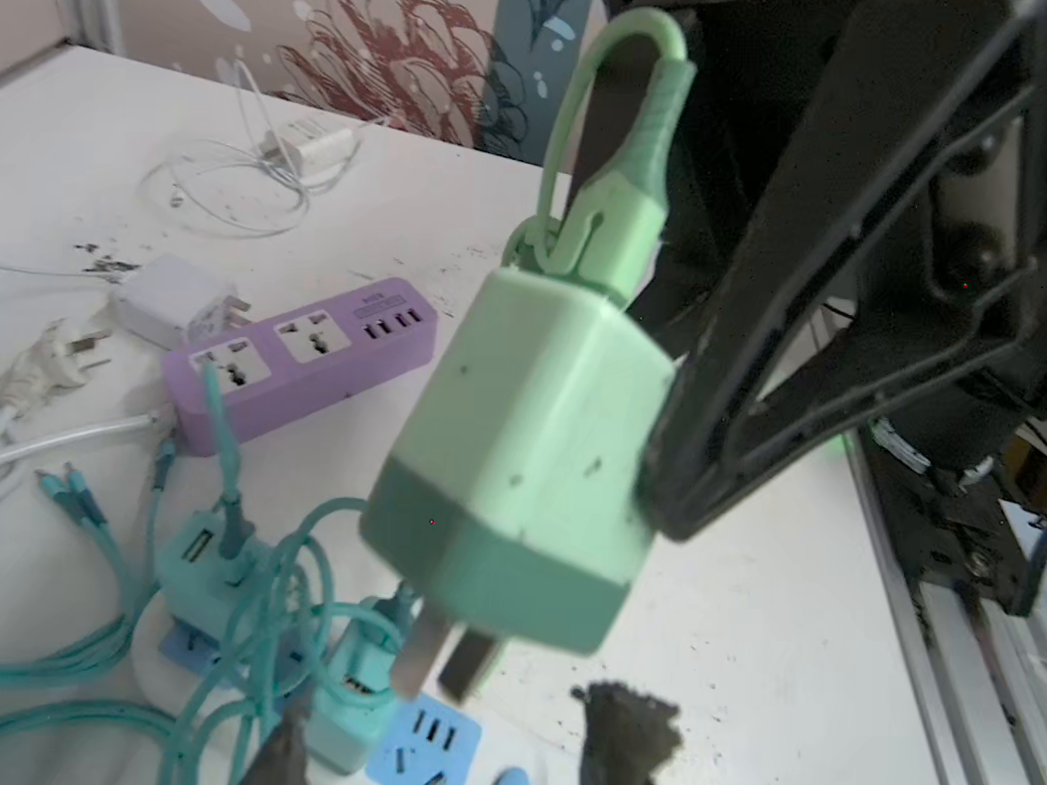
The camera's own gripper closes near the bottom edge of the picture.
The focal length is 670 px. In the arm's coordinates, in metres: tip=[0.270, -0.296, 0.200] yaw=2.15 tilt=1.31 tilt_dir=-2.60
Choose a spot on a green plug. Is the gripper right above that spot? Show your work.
Green plug: pixel (521, 464)
Where the gripper would land: below the picture
Gap right in the picture: about 0.008 m
Gap up in the picture: about 0.019 m
Picture right, in the arm's axes = (cos(yaw), sin(yaw)) = (cos(2.15), sin(2.15)) = (-0.547, 0.837)
Picture up, in the arm's axes = (-sin(yaw), cos(yaw)) = (-0.837, -0.547)
Move = gap right * picture right + gap up * picture up = 0.008 * (-0.547, 0.837) + 0.019 * (-0.837, -0.547) = (-0.020, -0.004) m
Target = tip + move = (0.270, -0.296) + (-0.020, -0.004) = (0.250, -0.300) m
Distance to move = sqrt((-0.020)^2 + (-0.004)^2) = 0.02040 m
Lined up (within 0.02 m)? 0.02040 >= 0.02, so no
